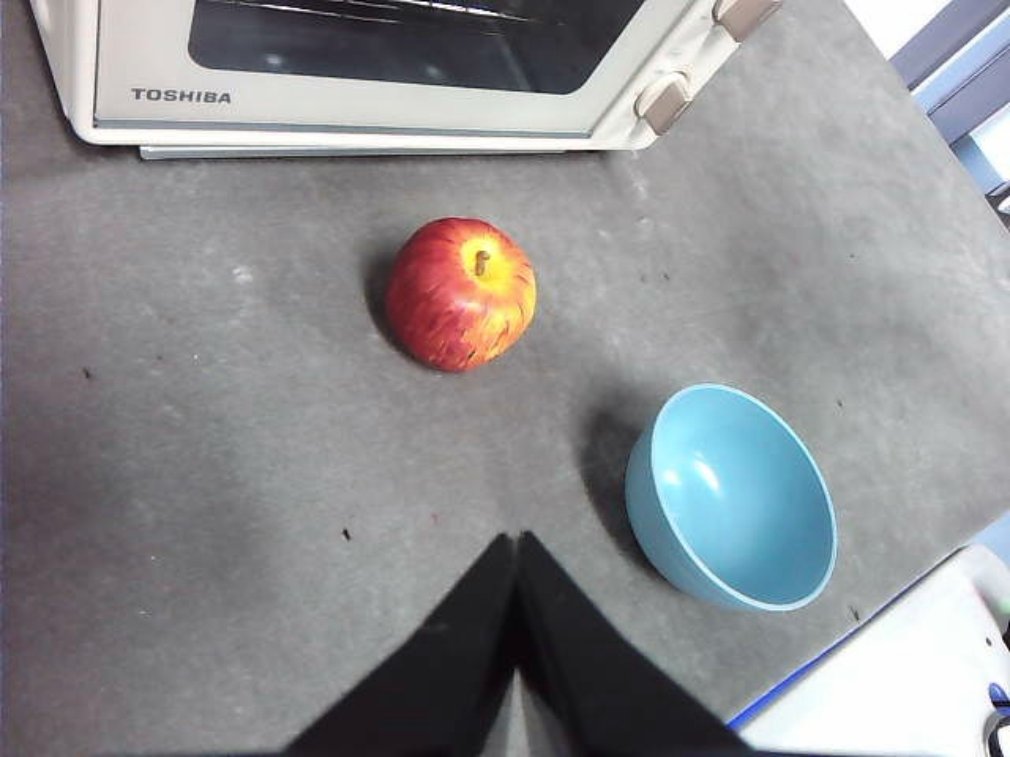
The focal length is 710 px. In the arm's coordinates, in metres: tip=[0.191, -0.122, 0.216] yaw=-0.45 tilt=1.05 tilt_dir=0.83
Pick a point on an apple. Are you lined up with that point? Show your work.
Apple: at (461, 292)
Spot straight below the gripper: (289, 742)
Gap right in the image ≈ 0.033 m
Gap up in the image ≈ 0.182 m
Image right, in the arm's axes = (cos(yaw), sin(yaw)) = (cos(-0.45), sin(-0.45)) = (0.900, -0.435)
Image up, in the arm's axes = (-sin(yaw), cos(yaw)) = (0.435, 0.900)
Move = gap right × image right + gap up × image up = 0.033 × (0.900, -0.435) + 0.182 × (0.435, 0.900) = (0.109, 0.149) m
New position = tip + move = (0.191, -0.122) + (0.109, 0.149) = (0.300, 0.027) m
Length of the move = √(0.109² + 0.149²) = 0.185 m
Lined up (within 0.02 m)? 0.185 ≥ 0.02, so no
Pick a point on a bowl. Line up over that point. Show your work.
Bowl: at (731, 513)
Spot straight below the gripper: (289, 742)
Gap right in the image ≈ 0.231 m
Gap up in the image ≈ 0.134 m
Image right, in the arm's axes = (cos(yaw), sin(yaw)) = (cos(-0.45), sin(-0.45)) = (0.900, -0.435)
Image up, in the arm's axes = (-sin(yaw), cos(yaw)) = (0.435, 0.900)
Move = gap right × image right + gap up × image up = 0.231 × (0.900, -0.435) + 0.134 × (0.435, 0.900) = (0.266, 0.020) m
New position = tip + move = (0.191, -0.122) + (0.266, 0.020) = (0.457, -0.102) m
Length of the move = √(0.266² + 0.020²) = 0.267 m
Already lined up (within 0.02 m)? 0.267 ≥ 0.02, so no
